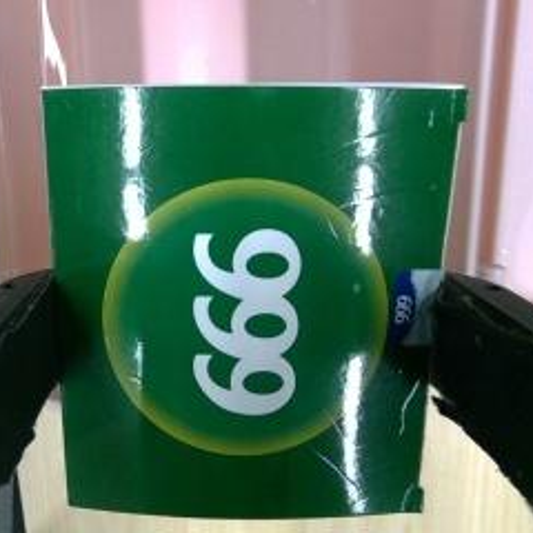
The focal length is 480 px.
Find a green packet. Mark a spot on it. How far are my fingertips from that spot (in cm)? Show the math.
Where the fingertips would meet: pixel (237, 294), depth ~ 11.2 cm
Green packet: pixel (249, 198), depth ~ 8.4 cm
Forward = object depth - fingertip depth = 8.4 - 11.2 = -2.8 cm
Right of the fingertips ~ 0.0 cm
Down from the fingertips ~ -1.8 cm
Total distance = sqrt(forward**2 + right**2 + down**2) = sqrt((-2.8)**2 + 0.0**2 + (-1.8)**2) = 3.3 cm
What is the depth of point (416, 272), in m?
0.087
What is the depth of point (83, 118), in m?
0.082
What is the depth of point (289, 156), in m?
0.082
